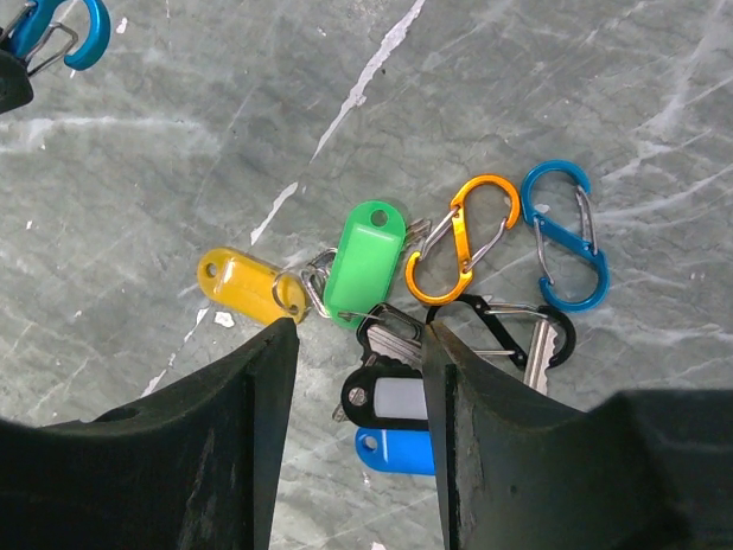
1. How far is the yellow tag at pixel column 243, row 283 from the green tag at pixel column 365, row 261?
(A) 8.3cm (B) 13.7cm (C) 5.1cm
C
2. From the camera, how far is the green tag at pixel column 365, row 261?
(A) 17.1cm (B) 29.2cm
A
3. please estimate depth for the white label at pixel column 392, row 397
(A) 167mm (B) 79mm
A
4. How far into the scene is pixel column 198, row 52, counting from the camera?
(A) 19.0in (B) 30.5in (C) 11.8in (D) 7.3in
D
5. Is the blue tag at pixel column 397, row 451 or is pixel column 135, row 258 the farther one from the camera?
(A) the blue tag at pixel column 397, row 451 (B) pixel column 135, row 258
B
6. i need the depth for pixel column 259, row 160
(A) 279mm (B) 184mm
B
